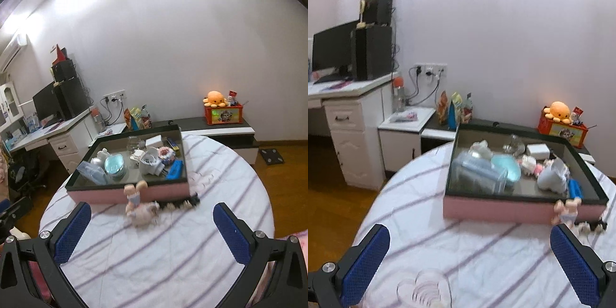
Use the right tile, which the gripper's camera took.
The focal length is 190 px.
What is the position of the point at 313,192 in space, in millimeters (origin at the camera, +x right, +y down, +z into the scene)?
(-1180, 280, 1193)

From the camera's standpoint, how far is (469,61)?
127.7cm

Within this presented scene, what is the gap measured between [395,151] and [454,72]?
0.697m

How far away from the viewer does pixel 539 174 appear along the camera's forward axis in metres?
0.365

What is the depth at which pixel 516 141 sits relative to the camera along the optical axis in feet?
1.460

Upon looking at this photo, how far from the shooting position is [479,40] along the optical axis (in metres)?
1.188

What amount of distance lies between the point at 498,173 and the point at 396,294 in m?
0.226

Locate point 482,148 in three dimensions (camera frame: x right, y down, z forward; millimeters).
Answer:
(39, -11, 379)

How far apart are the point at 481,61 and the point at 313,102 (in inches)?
45.97

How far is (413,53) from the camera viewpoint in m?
1.285

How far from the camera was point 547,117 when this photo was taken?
1200 mm

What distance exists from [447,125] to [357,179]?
2.493ft

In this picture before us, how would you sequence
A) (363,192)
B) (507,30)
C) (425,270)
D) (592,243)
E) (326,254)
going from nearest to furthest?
(425,270)
(592,243)
(326,254)
(507,30)
(363,192)

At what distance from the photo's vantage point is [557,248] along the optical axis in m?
0.091

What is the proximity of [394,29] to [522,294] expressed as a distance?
161.3 cm

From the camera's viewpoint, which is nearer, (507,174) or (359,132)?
(507,174)

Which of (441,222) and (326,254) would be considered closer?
(441,222)

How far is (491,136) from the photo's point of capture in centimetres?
46.7

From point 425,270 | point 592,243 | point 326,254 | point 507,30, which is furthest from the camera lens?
point 507,30

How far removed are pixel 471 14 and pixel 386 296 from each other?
1467 mm

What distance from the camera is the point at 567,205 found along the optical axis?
239 mm

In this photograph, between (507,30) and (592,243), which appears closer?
(592,243)

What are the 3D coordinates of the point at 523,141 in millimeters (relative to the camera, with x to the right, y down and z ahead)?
(151, -33, 466)
